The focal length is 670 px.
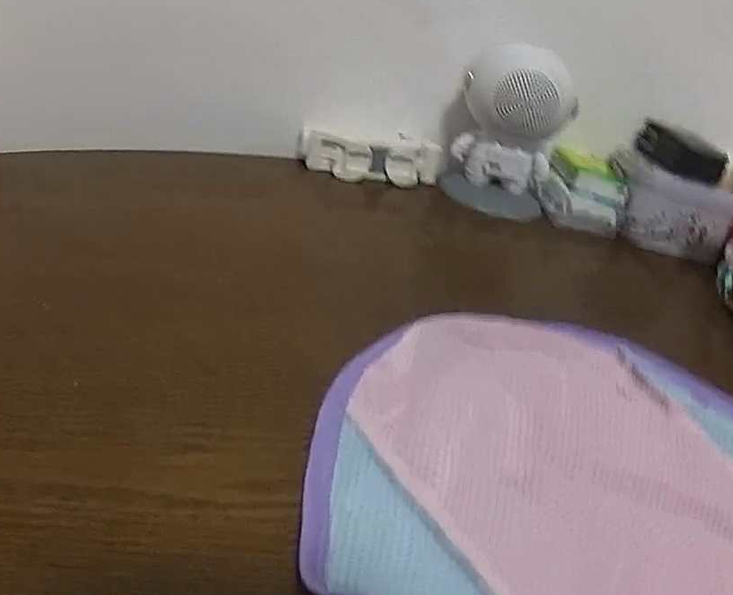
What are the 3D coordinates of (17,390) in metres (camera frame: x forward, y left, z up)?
(0.248, 0.146, -0.031)

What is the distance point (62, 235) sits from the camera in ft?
1.21

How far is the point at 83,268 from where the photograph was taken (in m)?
0.34

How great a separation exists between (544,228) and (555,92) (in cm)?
10.6

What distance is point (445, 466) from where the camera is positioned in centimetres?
24.1

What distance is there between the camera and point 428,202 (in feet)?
1.62

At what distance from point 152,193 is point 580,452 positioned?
321 millimetres

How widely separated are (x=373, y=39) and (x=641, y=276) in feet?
0.89

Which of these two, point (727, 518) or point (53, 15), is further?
point (53, 15)

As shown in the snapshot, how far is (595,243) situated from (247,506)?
0.37 metres

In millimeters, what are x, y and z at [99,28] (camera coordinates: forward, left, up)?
(467, 206, 224)

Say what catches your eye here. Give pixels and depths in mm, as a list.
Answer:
- brown round table (32, 446): 223 mm
- white robot-shaped speaker (514, 125): 472 mm

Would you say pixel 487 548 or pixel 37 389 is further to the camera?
pixel 37 389

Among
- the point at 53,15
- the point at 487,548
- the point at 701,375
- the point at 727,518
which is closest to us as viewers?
the point at 487,548

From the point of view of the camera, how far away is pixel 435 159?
20.35 inches

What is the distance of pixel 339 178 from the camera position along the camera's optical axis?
19.74 inches

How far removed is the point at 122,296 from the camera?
32.0 cm

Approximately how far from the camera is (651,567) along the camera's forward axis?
0.700 feet
